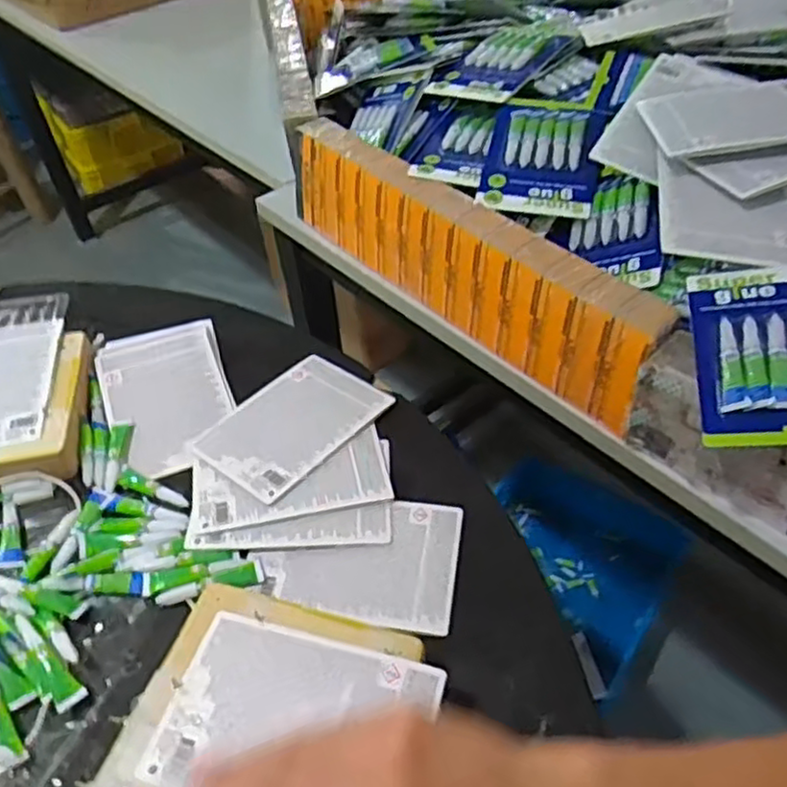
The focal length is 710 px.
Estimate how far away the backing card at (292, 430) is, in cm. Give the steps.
Opposite edges: (192, 451), (394, 398)
Actual span: about 20.1 cm
Span in the image = sqrt((394 - 192)^2 + (451 - 398)^2) = 209 px
Distance = focal length * actual span / span in the image = 710 * 20.1 / 209 = 68.3 cm
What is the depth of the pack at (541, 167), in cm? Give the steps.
Opposite edges: (485, 158), (599, 175)
Actual span: about 12.3 cm
Span in the image = sqrt((599 - 485)^2 + (175 - 158)^2) = 115 px
Distance = focal length * actual span / span in the image = 710 * 12.3 / 115 = 75.9 cm
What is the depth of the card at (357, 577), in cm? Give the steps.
Opposite edges: (249, 554), (455, 581)
Actual span: about 17.0 cm
Span in the image = sqrt((455 - 249)^2 + (581 - 554)^2) = 208 px
Distance = focal length * actual span / span in the image = 710 * 17.0 / 208 = 58.0 cm
